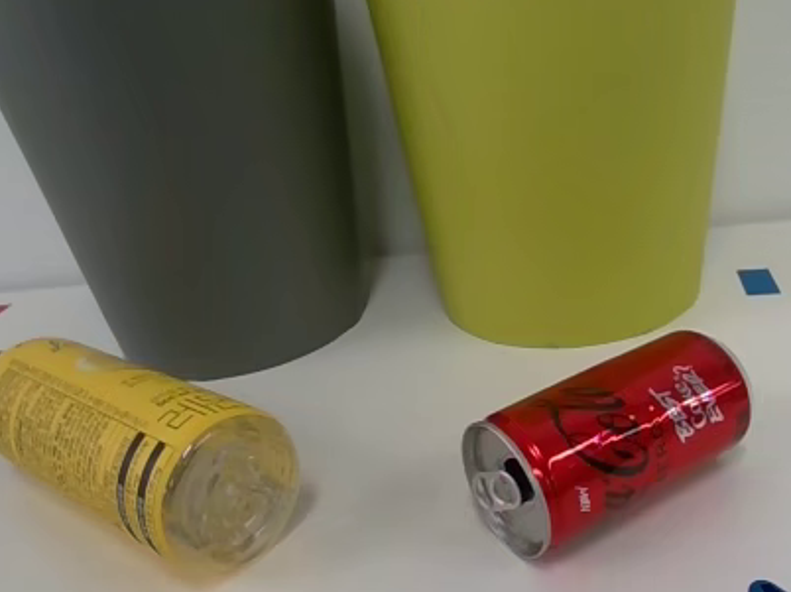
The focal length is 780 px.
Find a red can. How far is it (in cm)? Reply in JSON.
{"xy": [551, 469], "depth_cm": 25.5}
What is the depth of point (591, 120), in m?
0.352
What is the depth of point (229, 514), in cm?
28.6
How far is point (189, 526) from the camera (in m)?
0.274
